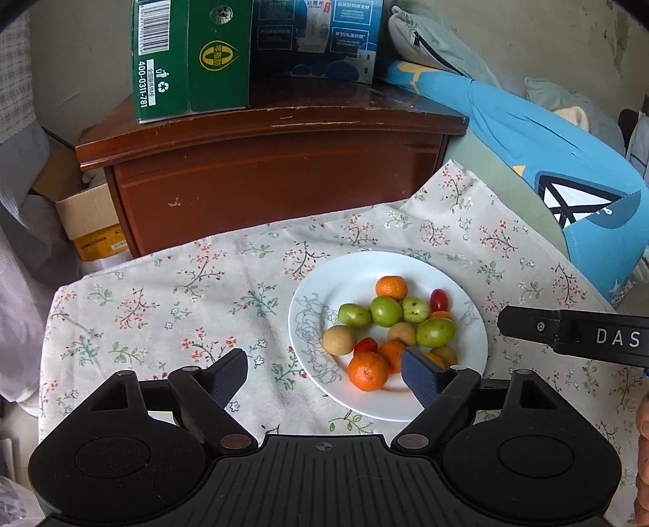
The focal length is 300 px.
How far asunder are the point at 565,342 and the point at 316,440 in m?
0.117

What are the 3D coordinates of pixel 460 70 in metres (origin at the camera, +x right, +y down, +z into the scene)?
(0.220, -0.343, 0.371)

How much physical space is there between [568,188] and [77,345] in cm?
56.6

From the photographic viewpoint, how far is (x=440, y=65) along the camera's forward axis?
0.379 m

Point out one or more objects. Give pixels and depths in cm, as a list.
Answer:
- flowered cloth (170, 309): 28.9 cm
- cardboard box (88, 219): 36.0 cm
- blue carton (315, 36): 39.8 cm
- blue cushion (568, 171): 24.3 cm
- brown wooden cabinet (276, 171): 33.0 cm
- green carton (190, 57): 19.5 cm

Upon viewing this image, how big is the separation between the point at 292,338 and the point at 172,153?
22.1 centimetres

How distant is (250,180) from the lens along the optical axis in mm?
325

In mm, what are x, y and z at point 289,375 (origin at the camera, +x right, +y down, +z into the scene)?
(-32, 83, 256)

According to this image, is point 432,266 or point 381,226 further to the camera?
point 381,226

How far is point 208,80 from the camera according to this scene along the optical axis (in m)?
0.219

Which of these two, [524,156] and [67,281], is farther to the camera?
[67,281]

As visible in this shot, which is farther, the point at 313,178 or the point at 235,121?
the point at 313,178

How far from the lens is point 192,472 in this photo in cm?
4.7

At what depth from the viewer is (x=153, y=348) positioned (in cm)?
25.5

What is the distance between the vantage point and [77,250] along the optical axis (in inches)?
15.48

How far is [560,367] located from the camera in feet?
0.883

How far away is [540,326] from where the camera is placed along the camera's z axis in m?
0.120

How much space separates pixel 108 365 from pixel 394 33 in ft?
2.053
